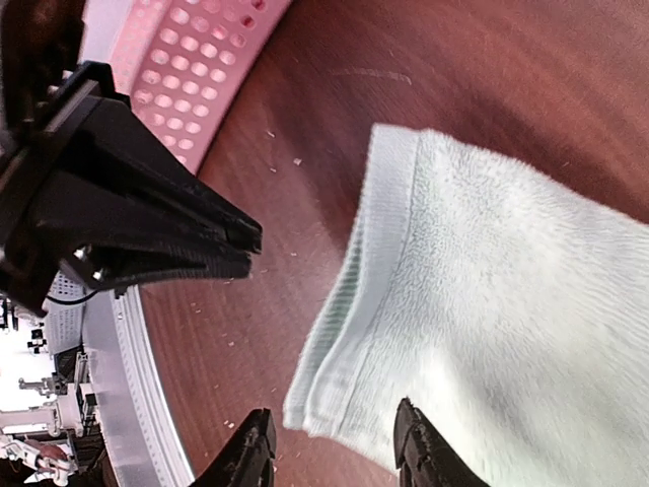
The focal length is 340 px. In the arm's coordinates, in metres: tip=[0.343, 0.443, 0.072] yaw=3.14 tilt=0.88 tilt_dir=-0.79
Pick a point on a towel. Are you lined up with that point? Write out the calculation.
Towel: at (488, 301)
Going straight down, the gripper lands at: (404, 394)
Offset right in the picture ~ 0.035 m
Offset up in the picture ~ 0.036 m
Picture right, in the arm's axes = (cos(yaw), sin(yaw)) = (cos(3.14), sin(3.14)) = (-1.000, 0.002)
Picture up, in the arm's axes = (-sin(yaw), cos(yaw)) = (-0.002, -1.000)
Move = offset right * picture right + offset up * picture up = 0.035 * (-1.000, 0.002) + 0.036 * (-0.002, -1.000) = (-0.035, -0.036) m
Target = tip + move = (0.343, 0.443) + (-0.035, -0.036) = (0.308, 0.407) m
Length of the move = sqrt((-0.035)**2 + (-0.036)**2) = 0.050 m
Lined up (within 0.02 m)? 0.050 >= 0.02, so no
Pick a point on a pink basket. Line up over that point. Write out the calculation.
Pink basket: at (186, 55)
Going straight down, the gripper lands at: (404, 394)
Offset right in the picture ~ -0.116 m
Offset up in the picture ~ 0.196 m
Picture right, in the arm's axes = (cos(yaw), sin(yaw)) = (cos(3.14), sin(3.14)) = (-1.000, 0.002)
Picture up, in the arm's axes = (-sin(yaw), cos(yaw)) = (-0.002, -1.000)
Move = offset right * picture right + offset up * picture up = -0.116 * (-1.000, 0.002) + 0.196 * (-0.002, -1.000) = (0.116, -0.196) m
Target = tip + move = (0.343, 0.443) + (0.116, -0.196) = (0.459, 0.247) m
Length of the move = sqrt(0.116**2 + (-0.196)**2) = 0.228 m
Lined up before moving (within 0.02 m)? 0.228 >= 0.02, so no
